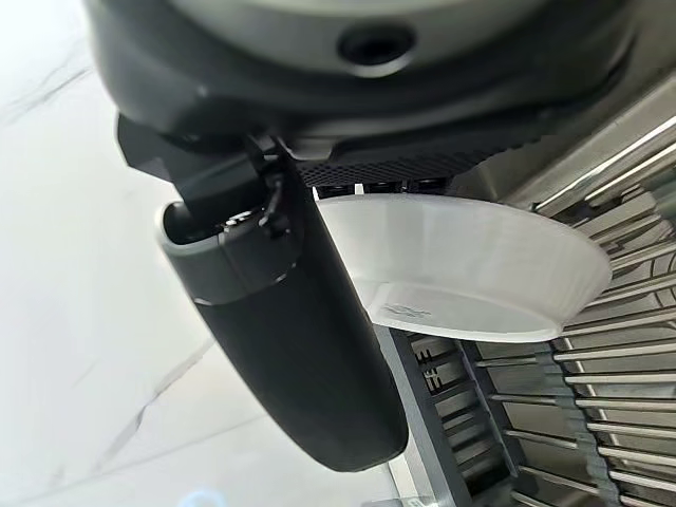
Between the spot at pixel (514, 473) and the spot at pixel (288, 71), which is nearer the lens?
A) the spot at pixel (288, 71)
B) the spot at pixel (514, 473)
-> A
What is the distance between the camera and the spot at pixel (252, 25)?
A) 1.4cm
B) 2.3cm
C) 6.3cm
D) 3.8cm
-> D
Find the depth of the spot at pixel (487, 221).
A) 5.1cm
B) 10.8cm
C) 23.2cm
-> B
Checking: how far is the spot at pixel (639, 133) from my camera right now?
A) 27.4cm
B) 4.4cm
C) 14.9cm
D) 8.2cm
-> C
Compare the spot at pixel (454, 278) with the spot at pixel (301, 357): which one is closer to the camera?
A) the spot at pixel (454, 278)
B) the spot at pixel (301, 357)
-> B
How far are the spot at pixel (288, 71) and the spot at pixel (301, 357) from each other?
A) 5.1cm
B) 3.1cm
C) 8.5cm
D) 1.9cm
-> A
The spot at pixel (514, 473) and the spot at pixel (639, 133): distance?
A) 27.7cm
B) 51.1cm
-> A
